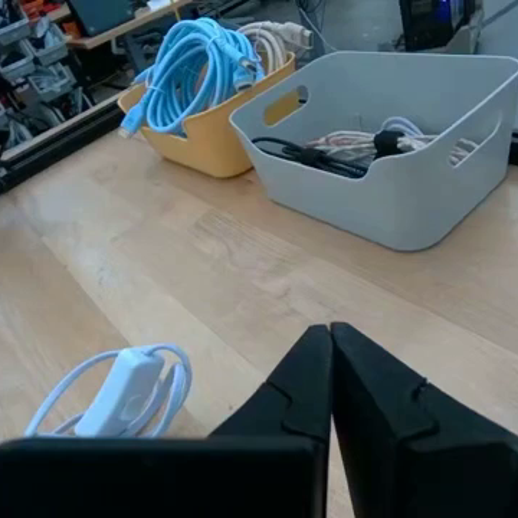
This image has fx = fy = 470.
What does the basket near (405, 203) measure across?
196 millimeters

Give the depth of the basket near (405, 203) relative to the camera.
287 millimeters

